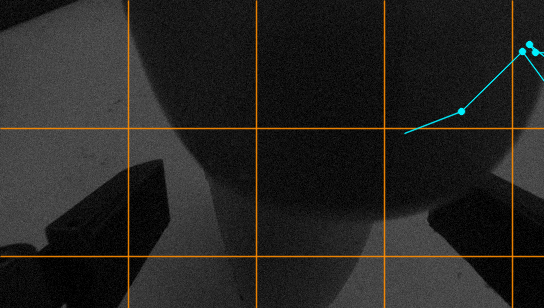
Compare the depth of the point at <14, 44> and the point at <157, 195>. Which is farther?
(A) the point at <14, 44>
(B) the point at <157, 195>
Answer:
(A)
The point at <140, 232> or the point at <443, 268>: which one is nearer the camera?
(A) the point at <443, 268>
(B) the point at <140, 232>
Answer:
(B)
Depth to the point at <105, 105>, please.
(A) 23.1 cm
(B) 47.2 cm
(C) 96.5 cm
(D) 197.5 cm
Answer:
(A)
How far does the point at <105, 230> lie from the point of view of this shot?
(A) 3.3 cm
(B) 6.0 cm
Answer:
(B)
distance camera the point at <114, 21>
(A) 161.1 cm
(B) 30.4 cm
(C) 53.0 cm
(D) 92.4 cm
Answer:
(B)
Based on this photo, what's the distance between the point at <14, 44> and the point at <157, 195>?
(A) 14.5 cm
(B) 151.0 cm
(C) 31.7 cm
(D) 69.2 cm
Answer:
(C)
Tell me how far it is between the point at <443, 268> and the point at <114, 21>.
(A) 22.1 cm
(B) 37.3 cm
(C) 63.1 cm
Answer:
(B)
